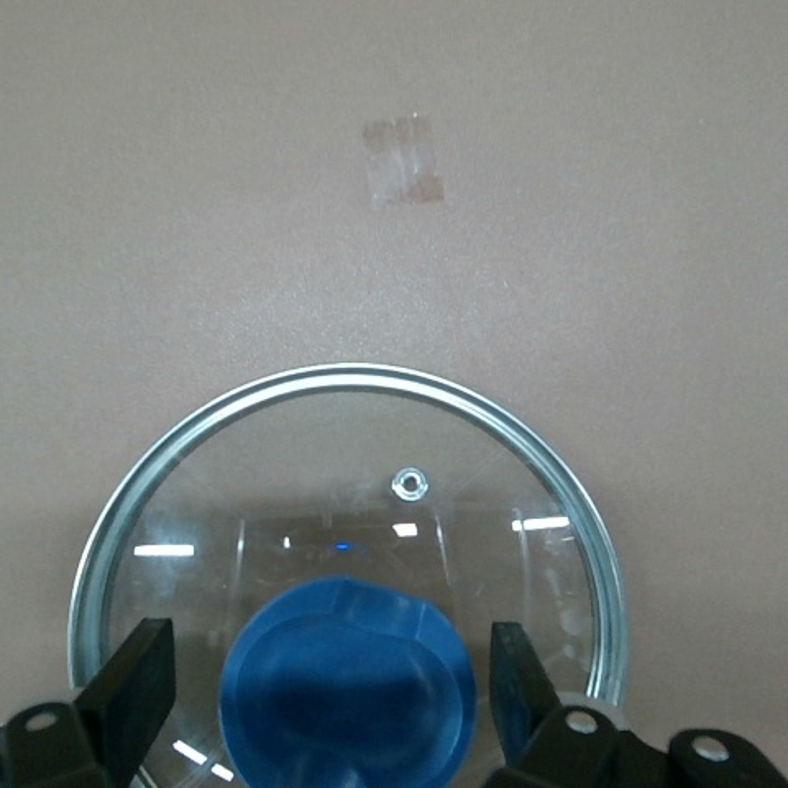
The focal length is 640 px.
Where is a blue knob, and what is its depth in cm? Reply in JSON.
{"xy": [350, 688], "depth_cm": 14.8}
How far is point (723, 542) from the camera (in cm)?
20.5
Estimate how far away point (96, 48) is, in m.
0.205
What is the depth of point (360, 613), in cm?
15.2
